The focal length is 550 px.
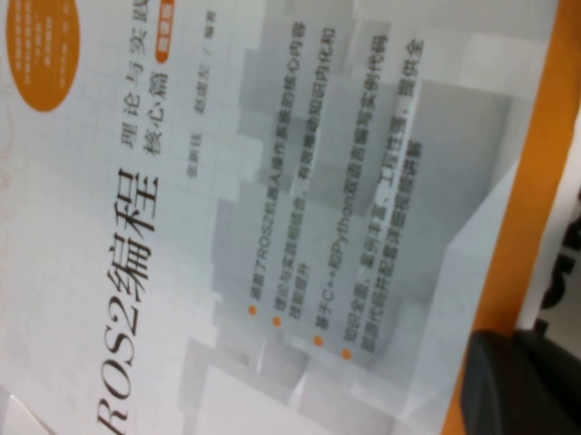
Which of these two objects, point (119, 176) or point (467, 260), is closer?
point (467, 260)

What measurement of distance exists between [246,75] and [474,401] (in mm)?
93

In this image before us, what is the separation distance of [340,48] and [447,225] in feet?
0.154

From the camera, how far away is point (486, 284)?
0.118 metres

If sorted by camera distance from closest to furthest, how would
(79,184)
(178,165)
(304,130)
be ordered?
(304,130) → (178,165) → (79,184)

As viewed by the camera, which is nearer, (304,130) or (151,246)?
(304,130)

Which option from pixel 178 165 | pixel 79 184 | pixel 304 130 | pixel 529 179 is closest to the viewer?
pixel 529 179

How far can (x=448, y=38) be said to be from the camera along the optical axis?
0.379 feet

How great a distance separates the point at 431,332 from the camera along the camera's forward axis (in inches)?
4.96

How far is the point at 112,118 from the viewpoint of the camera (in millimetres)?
169

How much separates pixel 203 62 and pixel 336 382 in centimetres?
9.1

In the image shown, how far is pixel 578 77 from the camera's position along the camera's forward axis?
0.344ft

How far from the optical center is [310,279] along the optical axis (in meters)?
0.140

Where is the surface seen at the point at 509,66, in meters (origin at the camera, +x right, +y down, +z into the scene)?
(0.044, -0.033, 0.111)

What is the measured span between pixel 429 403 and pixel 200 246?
0.074m

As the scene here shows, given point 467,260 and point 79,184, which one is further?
point 79,184

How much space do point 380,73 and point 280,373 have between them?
3.23 inches

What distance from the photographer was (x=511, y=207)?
0.114 m

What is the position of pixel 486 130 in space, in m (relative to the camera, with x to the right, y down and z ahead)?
(0.041, -0.020, 0.114)

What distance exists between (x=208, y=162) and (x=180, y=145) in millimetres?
11

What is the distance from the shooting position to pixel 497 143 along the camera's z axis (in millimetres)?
113

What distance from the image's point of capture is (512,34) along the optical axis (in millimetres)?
110

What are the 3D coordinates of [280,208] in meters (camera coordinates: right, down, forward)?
(-0.002, -0.005, 0.141)
